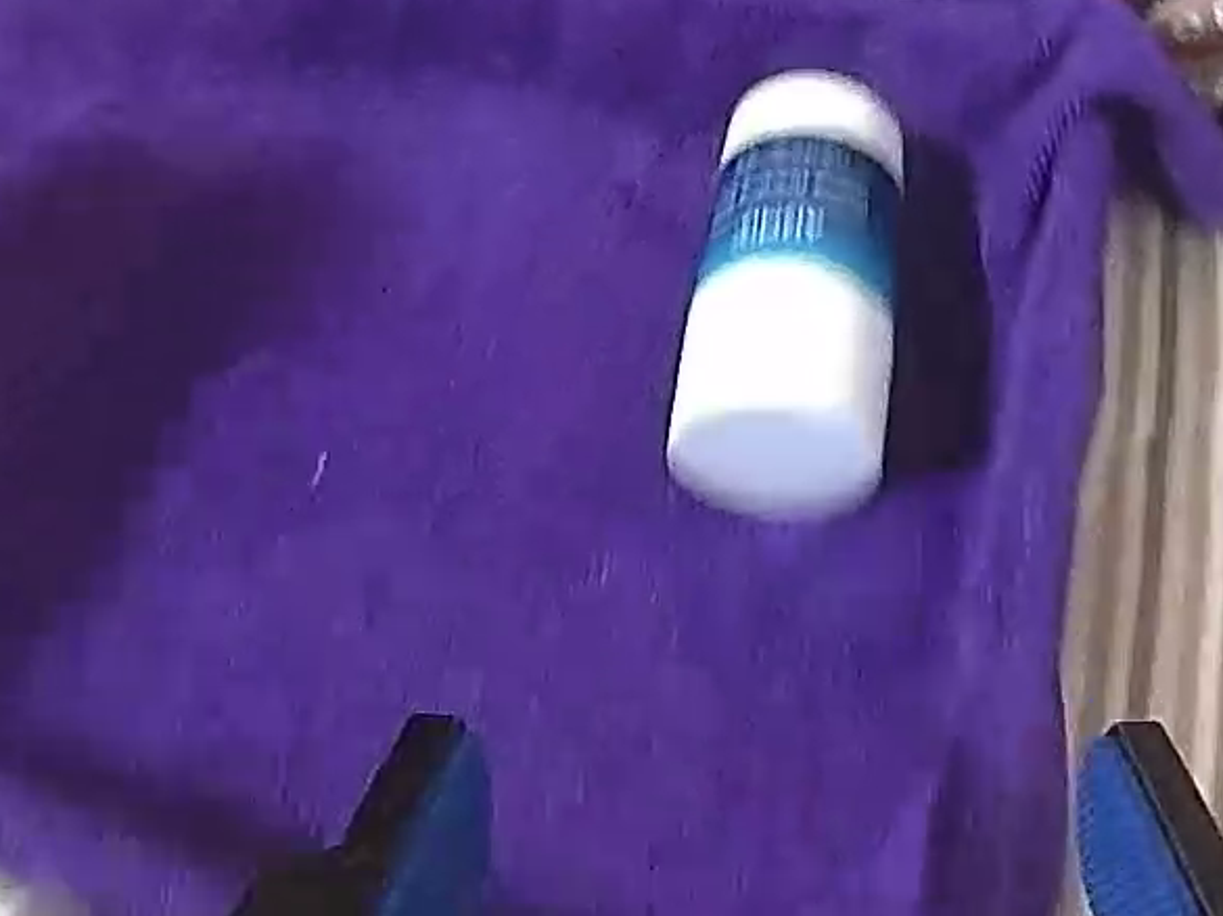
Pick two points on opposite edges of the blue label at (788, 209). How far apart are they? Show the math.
Actual size ≈ 3.4 cm
Endpoints: (716, 202), (896, 221)
Size in the image = √((896 − 716)² + (221 − 202)²) = 181 px
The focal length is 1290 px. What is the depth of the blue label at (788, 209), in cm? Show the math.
Distance = focal length × actual size / size in the image = 1290 × 3.4 / 181 = 24.2 cm
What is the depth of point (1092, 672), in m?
0.212
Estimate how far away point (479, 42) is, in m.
0.281
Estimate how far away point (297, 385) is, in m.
0.249
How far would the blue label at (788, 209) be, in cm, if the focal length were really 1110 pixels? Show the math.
Distance = focal length × actual size / size in the image = 1110 × 3.4 / 181 = 20.9 cm
